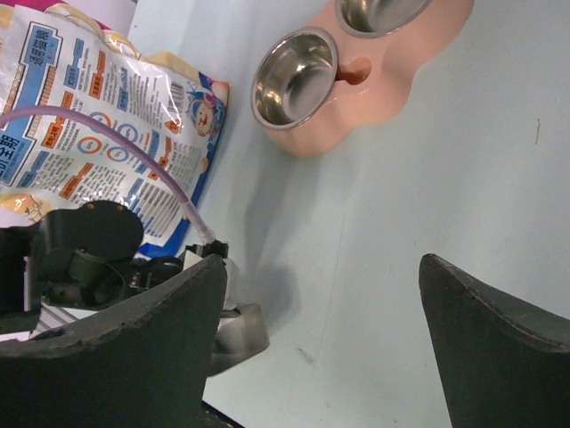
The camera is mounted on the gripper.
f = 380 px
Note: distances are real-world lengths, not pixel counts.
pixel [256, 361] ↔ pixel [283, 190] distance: 22.2 cm
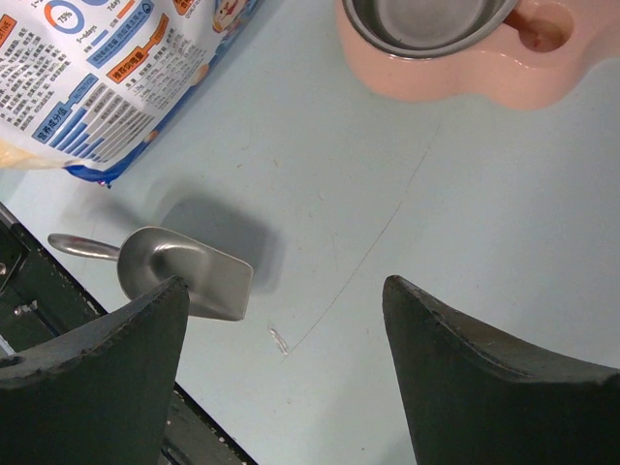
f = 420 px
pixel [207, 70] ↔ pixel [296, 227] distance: 17.1 cm
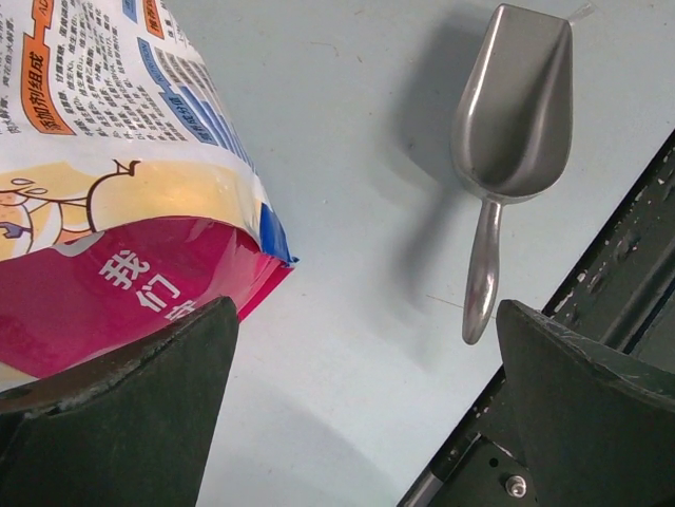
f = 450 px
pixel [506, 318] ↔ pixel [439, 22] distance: 28.1 cm
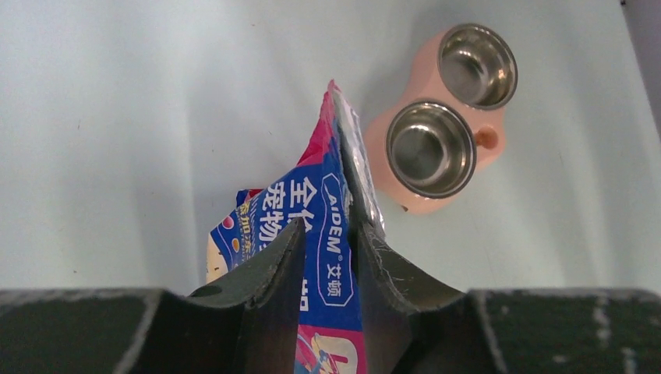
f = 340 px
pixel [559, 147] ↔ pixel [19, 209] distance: 76.0 cm
